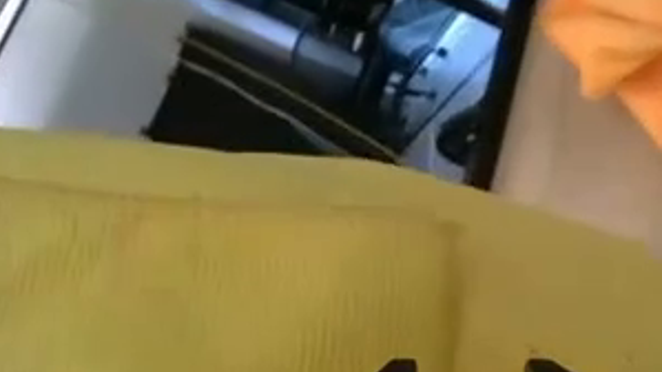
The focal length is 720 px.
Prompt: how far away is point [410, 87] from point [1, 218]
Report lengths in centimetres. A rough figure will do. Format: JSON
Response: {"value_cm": 438}

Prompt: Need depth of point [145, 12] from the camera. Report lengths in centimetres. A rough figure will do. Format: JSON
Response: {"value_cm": 416}

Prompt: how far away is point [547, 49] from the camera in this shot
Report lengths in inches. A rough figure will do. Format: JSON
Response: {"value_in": 23}

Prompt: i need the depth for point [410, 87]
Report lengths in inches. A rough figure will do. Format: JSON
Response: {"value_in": 176}

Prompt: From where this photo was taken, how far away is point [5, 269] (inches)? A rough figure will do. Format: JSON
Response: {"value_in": 6}

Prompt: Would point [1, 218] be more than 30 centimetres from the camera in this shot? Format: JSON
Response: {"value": false}

